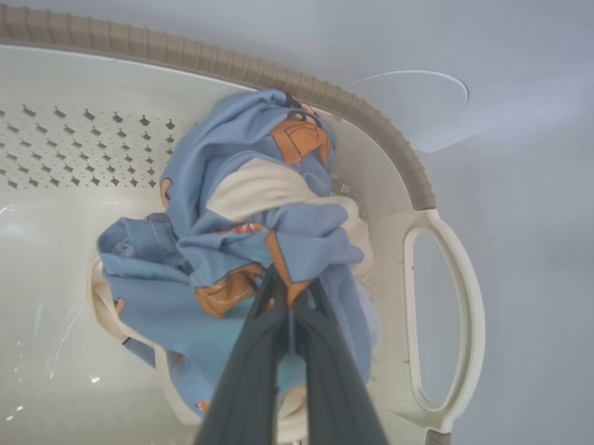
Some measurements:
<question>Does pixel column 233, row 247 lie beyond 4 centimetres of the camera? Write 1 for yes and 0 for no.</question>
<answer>1</answer>
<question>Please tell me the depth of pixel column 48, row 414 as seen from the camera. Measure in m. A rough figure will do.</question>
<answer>0.19 metres.</answer>
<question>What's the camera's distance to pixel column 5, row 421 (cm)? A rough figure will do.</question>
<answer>18 centimetres.</answer>
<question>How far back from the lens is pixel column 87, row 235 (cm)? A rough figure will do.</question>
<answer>21 centimetres.</answer>
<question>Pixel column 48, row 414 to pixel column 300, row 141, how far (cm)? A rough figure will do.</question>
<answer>24 centimetres.</answer>
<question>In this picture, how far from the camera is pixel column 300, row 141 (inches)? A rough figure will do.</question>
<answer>5 inches.</answer>
